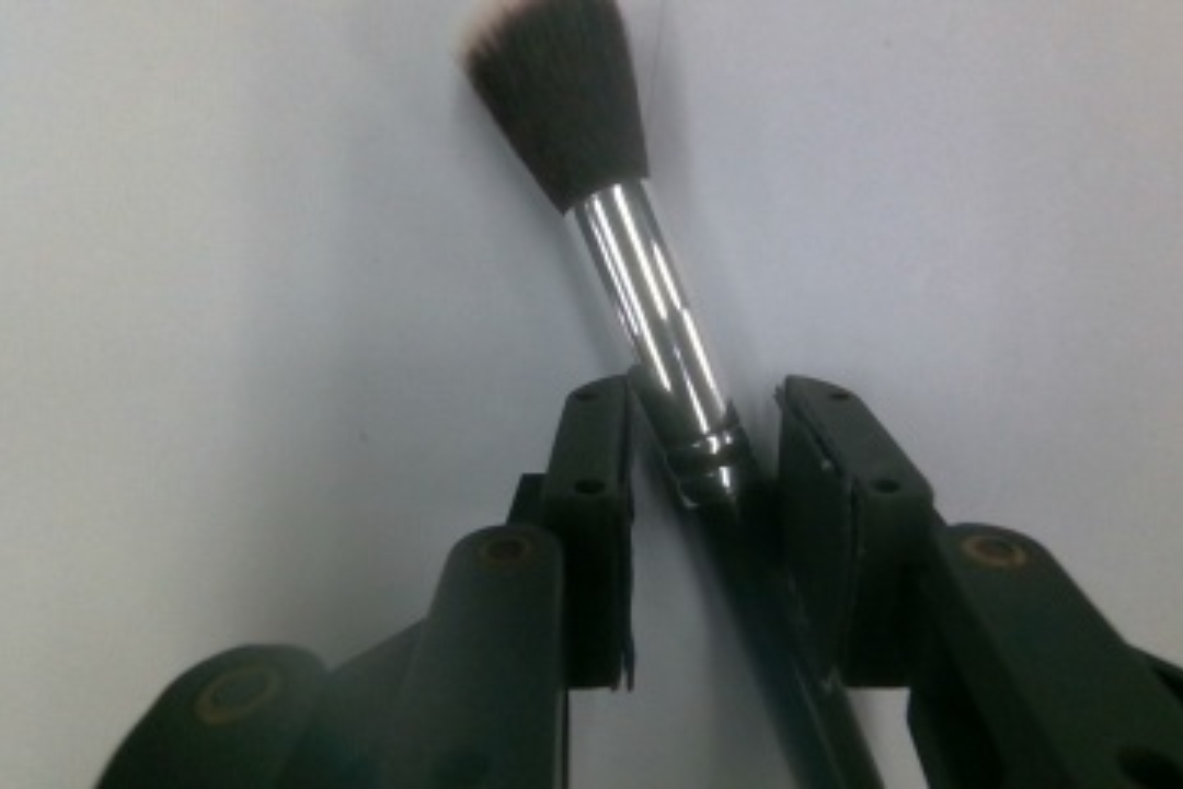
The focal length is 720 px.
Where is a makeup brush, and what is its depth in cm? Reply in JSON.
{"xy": [550, 67], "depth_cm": 8.9}
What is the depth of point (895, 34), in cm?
10.9
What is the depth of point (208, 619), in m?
0.114
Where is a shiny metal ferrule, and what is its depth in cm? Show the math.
Pixel: (688, 412)
Opposite edges: (599, 190), (725, 498)
Apparent size = √((725 - 599)² + (498 - 190)²) = 333 px
Actual size ≈ 4.1 cm
Depth = focal length · actual size / apparent size = 720 · 4.1 / 333 = 8.9 cm
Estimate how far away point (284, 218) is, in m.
0.113
